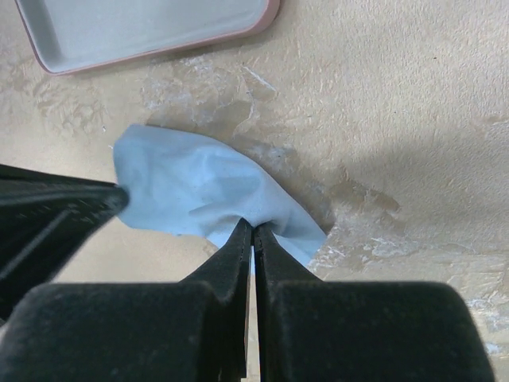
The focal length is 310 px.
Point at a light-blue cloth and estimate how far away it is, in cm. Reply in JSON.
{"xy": [189, 185], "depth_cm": 16.8}
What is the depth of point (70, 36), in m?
0.19
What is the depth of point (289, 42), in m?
0.14
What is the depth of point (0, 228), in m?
0.13
